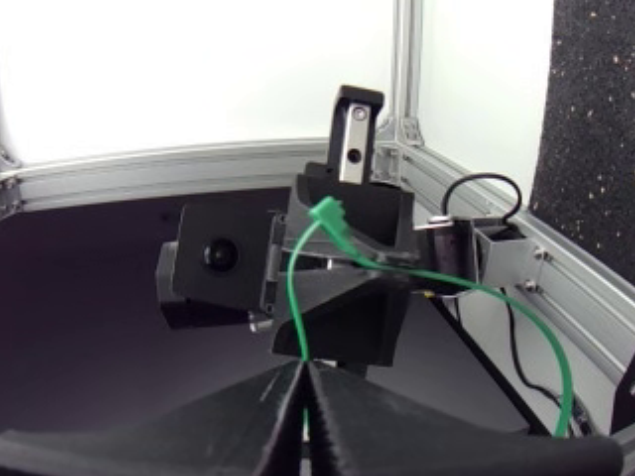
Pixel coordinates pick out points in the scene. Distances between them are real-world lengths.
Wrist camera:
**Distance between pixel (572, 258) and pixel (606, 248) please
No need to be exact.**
~37 millimetres

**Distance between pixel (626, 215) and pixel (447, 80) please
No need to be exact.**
~396 millimetres

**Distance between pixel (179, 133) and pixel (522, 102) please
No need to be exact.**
~546 millimetres

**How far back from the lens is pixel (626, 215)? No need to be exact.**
~344 millimetres

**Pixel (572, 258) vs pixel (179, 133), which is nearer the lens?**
pixel (572, 258)

